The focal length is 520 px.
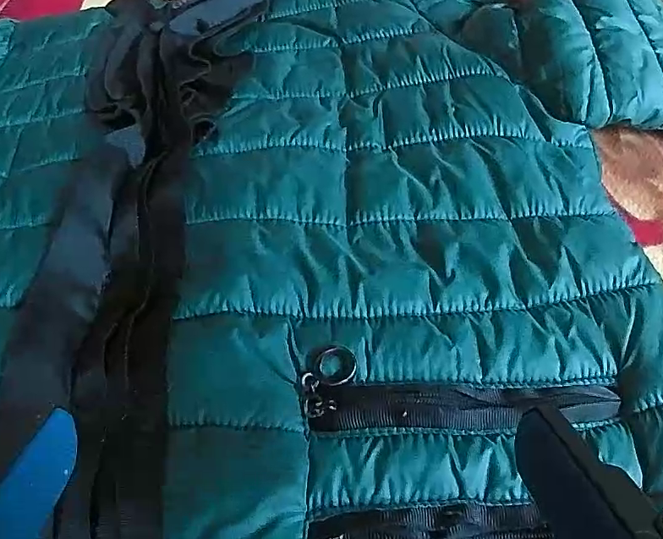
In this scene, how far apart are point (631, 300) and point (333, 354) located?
0.12m

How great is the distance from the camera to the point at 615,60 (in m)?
0.24

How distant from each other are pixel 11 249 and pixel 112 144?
0.236 feet

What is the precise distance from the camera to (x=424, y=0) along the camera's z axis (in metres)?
0.32

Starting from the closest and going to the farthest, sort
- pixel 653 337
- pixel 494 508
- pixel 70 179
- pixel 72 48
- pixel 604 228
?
1. pixel 494 508
2. pixel 653 337
3. pixel 604 228
4. pixel 70 179
5. pixel 72 48

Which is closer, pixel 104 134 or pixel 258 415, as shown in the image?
pixel 258 415

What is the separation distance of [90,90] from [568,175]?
0.911 ft

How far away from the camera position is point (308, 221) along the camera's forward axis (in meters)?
0.21

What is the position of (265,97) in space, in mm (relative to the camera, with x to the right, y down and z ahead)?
(-35, -95, 277)

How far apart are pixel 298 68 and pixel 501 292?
0.18 meters

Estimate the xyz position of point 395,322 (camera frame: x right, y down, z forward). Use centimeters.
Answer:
(2.2, 1.8, 17.8)

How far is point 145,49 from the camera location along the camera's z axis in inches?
11.90

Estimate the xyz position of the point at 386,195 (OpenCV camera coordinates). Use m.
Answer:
(0.023, -0.031, 0.220)

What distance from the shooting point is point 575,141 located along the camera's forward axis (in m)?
0.24

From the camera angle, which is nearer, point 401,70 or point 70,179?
point 70,179

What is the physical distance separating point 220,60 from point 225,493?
0.815ft

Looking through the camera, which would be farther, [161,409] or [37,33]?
[37,33]

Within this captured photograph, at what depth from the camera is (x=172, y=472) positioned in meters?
0.15

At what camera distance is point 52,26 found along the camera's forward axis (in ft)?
1.16

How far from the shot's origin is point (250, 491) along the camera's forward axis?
5.68 inches

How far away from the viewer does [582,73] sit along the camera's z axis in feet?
0.79

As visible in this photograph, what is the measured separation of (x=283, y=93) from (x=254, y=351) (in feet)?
0.54

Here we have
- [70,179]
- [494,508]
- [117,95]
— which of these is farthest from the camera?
[117,95]
